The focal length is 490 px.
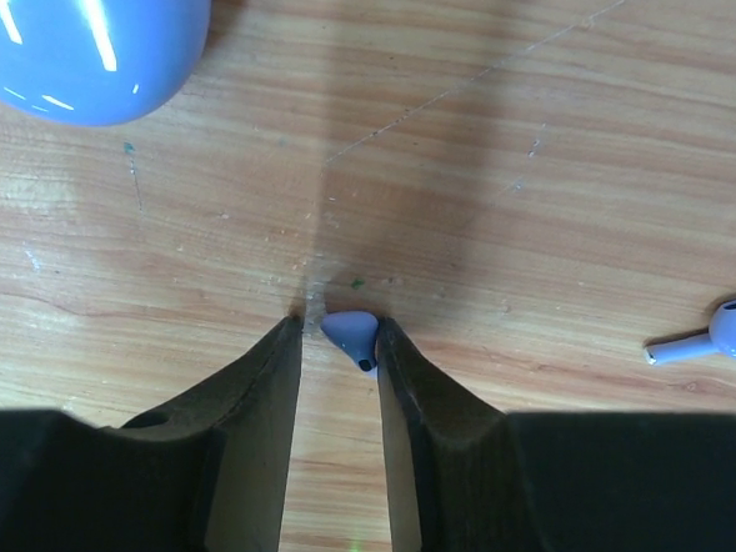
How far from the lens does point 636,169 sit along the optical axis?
0.110m

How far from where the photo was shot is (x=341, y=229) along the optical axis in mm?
124

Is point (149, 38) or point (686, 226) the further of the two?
point (686, 226)

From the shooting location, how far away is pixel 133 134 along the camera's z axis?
0.106m

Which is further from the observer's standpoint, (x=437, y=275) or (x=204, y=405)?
(x=437, y=275)

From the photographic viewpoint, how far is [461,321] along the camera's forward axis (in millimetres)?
147

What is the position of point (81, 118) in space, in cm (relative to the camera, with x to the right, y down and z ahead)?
(-5.1, -2.8, 8.4)

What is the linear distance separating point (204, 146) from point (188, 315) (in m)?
0.061

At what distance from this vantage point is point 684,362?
0.522ft

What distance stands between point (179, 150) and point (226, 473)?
0.074 metres

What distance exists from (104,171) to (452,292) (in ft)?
0.313

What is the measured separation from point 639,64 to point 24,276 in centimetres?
16.5

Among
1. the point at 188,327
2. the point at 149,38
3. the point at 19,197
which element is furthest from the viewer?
the point at 188,327

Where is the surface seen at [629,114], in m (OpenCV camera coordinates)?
(0.054, -0.034, 0.101)

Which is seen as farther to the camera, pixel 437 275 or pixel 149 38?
pixel 437 275

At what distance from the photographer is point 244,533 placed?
79 millimetres

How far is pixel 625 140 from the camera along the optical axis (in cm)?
10.5

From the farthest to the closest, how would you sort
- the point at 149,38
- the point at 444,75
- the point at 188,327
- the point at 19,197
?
the point at 188,327 → the point at 19,197 → the point at 444,75 → the point at 149,38

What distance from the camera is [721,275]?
0.433 feet

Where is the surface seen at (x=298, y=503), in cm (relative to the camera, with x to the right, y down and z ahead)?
(-3.6, 11.7, 24.9)

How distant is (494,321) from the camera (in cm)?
14.7

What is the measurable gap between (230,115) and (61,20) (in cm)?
3.6
